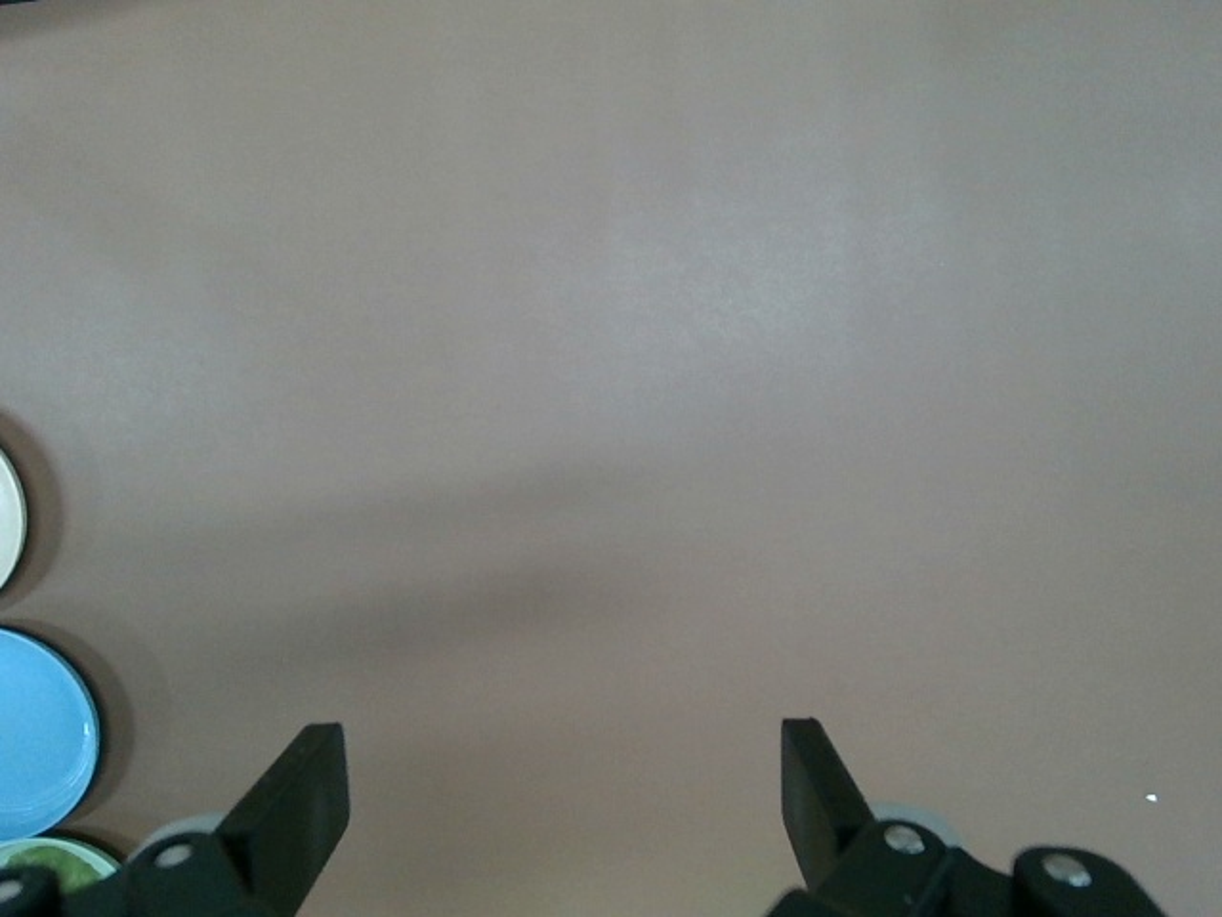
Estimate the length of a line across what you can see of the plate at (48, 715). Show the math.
Physical size ≈ 16.0 cm
Edges: (50, 650), (50, 826)
Size in pixels = 826 − 650 = 176 px
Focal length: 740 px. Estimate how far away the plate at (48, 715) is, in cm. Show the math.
Depth = focal length × physical size ÷ size in pixels = 740 × 16.0 ÷ 176 = 67.3 cm
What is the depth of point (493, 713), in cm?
65.5
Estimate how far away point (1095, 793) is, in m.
0.651
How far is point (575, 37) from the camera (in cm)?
58.9
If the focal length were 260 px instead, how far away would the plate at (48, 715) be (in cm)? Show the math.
Depth = focal length × physical size ÷ size in pixels = 260 × 16.0 ÷ 176 = 23.6 cm
